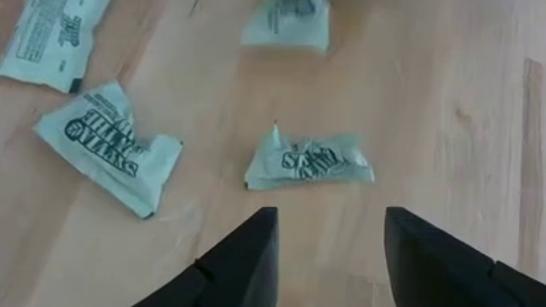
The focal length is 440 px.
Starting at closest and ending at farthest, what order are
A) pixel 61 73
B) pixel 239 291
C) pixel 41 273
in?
pixel 239 291, pixel 41 273, pixel 61 73

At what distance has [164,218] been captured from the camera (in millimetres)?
163

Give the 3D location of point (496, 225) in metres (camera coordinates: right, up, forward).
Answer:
(0.097, -0.031, 0.185)

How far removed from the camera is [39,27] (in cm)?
17.4

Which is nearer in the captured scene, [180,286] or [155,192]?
[180,286]

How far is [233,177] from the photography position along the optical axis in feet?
0.567

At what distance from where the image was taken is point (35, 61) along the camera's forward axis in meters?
0.172

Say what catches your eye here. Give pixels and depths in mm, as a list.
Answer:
- crumpled packet (309, 164): 177 mm

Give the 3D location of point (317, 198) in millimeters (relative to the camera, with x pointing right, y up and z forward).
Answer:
(18, -18, 176)

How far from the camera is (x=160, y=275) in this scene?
6.12 inches

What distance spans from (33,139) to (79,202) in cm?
2.9

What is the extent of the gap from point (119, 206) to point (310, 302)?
0.077 m

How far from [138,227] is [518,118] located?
180 mm

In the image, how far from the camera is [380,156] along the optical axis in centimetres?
18.8

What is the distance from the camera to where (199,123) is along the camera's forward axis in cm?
17.9

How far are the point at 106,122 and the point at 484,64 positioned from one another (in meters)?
0.179

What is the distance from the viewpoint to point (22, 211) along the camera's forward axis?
0.510 feet

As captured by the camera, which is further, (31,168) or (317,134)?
(317,134)
